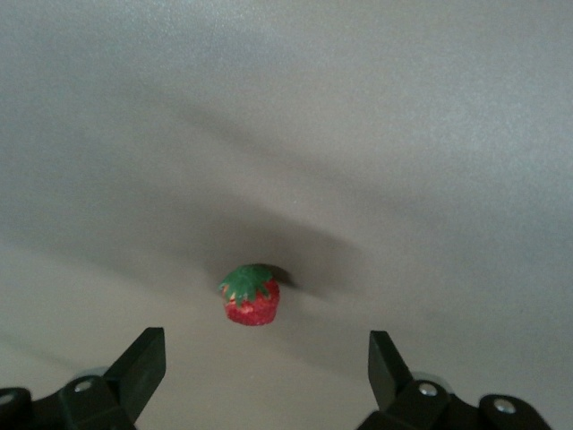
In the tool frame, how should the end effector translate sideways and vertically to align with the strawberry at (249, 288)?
You'd move 1.0 centimetres left and 2.4 centimetres up.
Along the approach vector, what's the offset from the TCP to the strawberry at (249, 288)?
It's 1.9 centimetres.
